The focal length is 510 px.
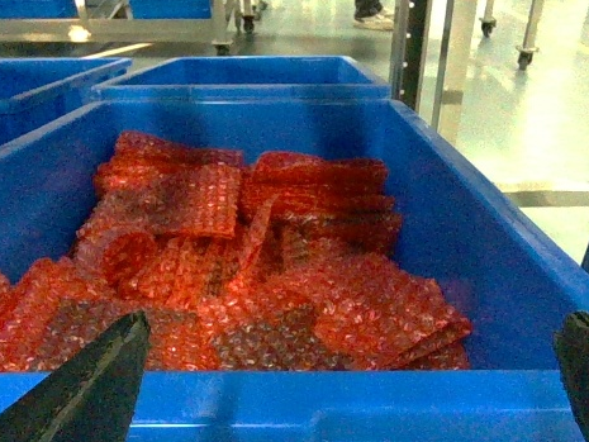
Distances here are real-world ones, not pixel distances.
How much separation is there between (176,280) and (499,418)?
26.7 centimetres

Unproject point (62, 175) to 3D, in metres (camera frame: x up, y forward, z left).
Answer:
(0.041, 0.461, 0.209)

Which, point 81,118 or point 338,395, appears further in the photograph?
point 81,118

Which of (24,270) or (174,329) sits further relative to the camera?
(24,270)

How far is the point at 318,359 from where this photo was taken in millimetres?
284

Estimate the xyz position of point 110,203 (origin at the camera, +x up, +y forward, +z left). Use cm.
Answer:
(1.7, 48.4, 17.4)

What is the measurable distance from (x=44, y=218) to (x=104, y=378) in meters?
0.391

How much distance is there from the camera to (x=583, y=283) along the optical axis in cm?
21.2

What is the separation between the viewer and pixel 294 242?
46.0 cm

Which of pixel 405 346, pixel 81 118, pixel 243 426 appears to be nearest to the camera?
pixel 243 426

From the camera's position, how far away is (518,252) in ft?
0.819

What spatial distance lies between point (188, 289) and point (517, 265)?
220mm

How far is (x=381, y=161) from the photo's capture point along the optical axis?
521mm

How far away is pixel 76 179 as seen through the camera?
0.486 meters

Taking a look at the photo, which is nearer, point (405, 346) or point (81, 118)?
point (405, 346)

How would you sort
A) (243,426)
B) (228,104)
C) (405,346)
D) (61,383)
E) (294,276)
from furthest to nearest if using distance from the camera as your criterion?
(228,104)
(294,276)
(405,346)
(243,426)
(61,383)

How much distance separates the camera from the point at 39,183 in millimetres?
422

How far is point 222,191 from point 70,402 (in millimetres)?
412

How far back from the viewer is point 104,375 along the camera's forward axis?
8.2 centimetres

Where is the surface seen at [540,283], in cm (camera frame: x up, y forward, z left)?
(-2.8, 22.9, -11.1)

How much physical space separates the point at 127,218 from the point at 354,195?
8.54 inches

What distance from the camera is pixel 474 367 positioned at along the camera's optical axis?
0.979 feet

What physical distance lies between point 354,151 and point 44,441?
0.556 m
